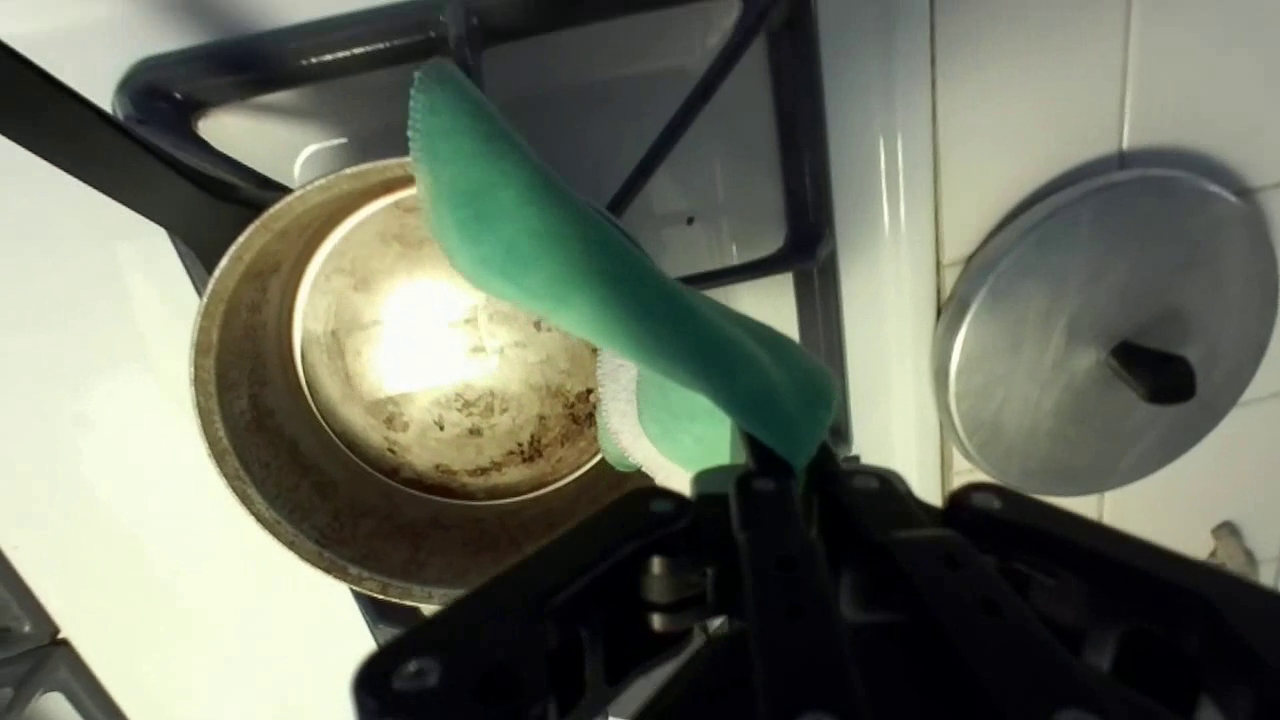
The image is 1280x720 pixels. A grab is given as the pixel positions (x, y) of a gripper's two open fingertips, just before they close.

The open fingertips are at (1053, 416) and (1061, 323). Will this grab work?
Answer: No

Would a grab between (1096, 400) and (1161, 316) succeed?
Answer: Yes

